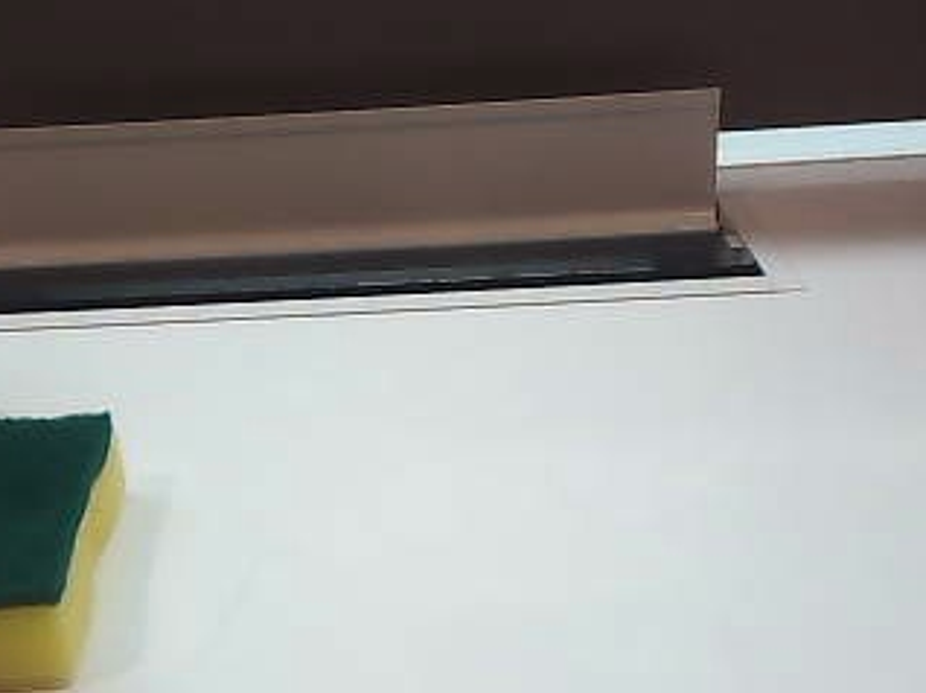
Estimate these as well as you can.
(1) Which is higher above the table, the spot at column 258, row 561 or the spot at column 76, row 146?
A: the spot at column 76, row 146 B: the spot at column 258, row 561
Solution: A
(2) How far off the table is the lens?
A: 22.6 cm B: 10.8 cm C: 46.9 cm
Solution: A
